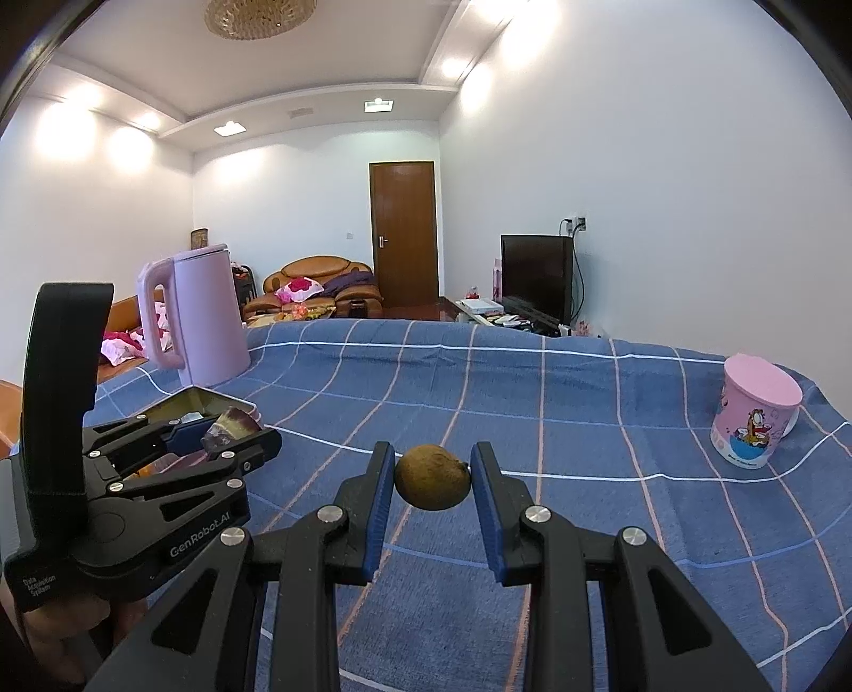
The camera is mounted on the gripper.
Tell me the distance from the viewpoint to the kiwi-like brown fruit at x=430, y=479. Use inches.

Roughly 4.3 in.

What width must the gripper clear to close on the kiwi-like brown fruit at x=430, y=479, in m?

Roughly 0.027 m.

